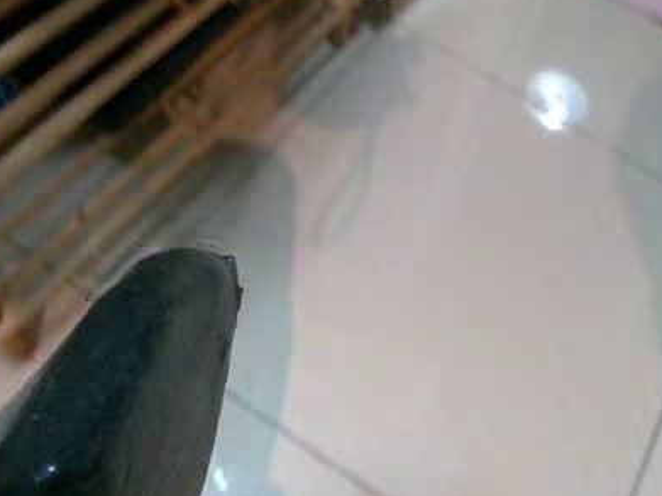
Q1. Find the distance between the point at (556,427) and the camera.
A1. 708 millimetres

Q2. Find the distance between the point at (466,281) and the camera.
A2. 755 millimetres

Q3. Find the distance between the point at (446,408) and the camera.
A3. 711 millimetres

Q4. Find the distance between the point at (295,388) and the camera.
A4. 716 millimetres

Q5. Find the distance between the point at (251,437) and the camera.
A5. 699 millimetres

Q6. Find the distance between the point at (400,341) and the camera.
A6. 733 millimetres

